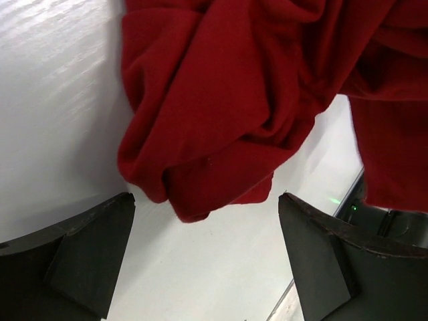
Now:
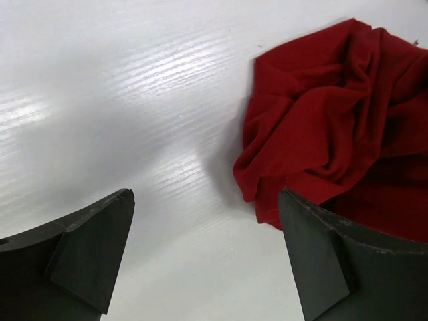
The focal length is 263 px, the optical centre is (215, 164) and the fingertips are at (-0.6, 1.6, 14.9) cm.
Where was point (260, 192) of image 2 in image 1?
[170, 187]
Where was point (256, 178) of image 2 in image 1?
[158, 173]
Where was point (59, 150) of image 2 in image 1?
out of view
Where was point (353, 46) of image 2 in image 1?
out of view
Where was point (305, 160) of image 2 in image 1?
[235, 124]
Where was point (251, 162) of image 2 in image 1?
[144, 144]
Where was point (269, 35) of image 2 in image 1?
out of view
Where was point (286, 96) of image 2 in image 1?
[187, 8]
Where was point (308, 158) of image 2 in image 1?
[240, 117]
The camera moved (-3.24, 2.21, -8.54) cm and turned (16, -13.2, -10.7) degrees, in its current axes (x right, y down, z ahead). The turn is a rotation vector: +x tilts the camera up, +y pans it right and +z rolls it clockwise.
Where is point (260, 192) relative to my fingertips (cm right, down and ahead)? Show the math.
In image 1: (170, 187)
Lens distortion: small
Corrected for the turn = (170, 187) rotated by (-16, 13.2, 10.7) degrees = (219, 260)
Parallax in y = 260 - 192 = 68 px
Pixels from centre = 260 - 164 = 96 px
Depth = (focal length * move down - pixels from centre * move ahead) / parallax = (263 * 2.21 - 96 * (-8.54)) / 68 = (581.23 - (-819.84)) / 68 = 1401.07 / 68 = 20.6 cm
Right of the camera = (x - centre x) * depth / focal length = (260 - 215) * 20.6 / 263 = 3.5 cm
Down from the camera = (y - centre y) * depth / focal length = (192 - 164) * 20.6 / 263 = 2.2 cm
From the fingertips = (right, down, depth) - fingertips = (3.5, 2.2, 20.6) - (-0.6, 1.6, 14.9) = (4.1, 0.6, 5.7) cm
Is that point where the fingertips would close? no
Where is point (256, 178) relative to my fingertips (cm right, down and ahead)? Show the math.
In image 1: (158, 173)
Lens distortion: small
Corrected for the turn = (158, 173) rotated by (-16, 13.2, 10.7) degrees = (211, 242)
Parallax in y = 242 - 178 = 64 px
Pixels from centre = 242 - 164 = 78 px
Depth = (focal length * move down - pixels from centre * move ahead) / parallax = (263 * 2.21 - 78 * (-8.54)) / 64 = (581.23 - (-666.12)) / 64 = 1247.35 / 64 = 19.5 cm
Right of the camera = (x - centre x) * depth / focal length = (256 - 215) * 19.5 / 263 = 3.0 cm
Down from the camera = (y - centre y) * depth / focal length = (178 - 164) * 19.5 / 263 = 1.0 cm
From the fingertips = (right, down, depth) - fingertips = (3.0, 1.0, 19.5) - (-0.6, 1.6, 14.9) = (3.6, -0.6, 4.6) cm
Is that point where the fingertips would close? no
